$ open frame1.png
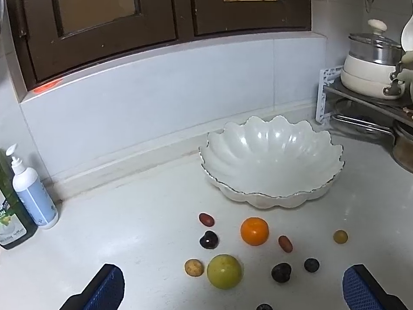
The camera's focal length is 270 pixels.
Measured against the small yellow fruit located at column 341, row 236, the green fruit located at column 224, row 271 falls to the left in the image.
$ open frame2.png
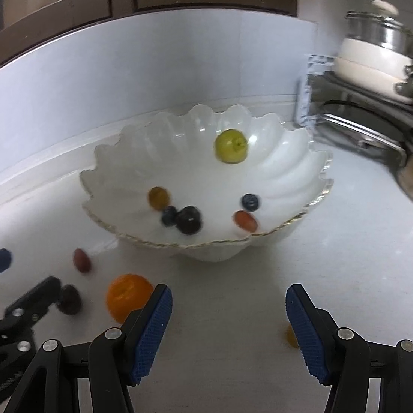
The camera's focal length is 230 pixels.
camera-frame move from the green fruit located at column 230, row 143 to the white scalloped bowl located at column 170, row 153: 3.6 inches to the left, 0.1 inches down and 1.1 inches forward
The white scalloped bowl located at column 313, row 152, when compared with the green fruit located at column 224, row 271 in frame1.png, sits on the right.
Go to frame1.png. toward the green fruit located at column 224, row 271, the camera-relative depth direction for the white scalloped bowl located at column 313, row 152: closer
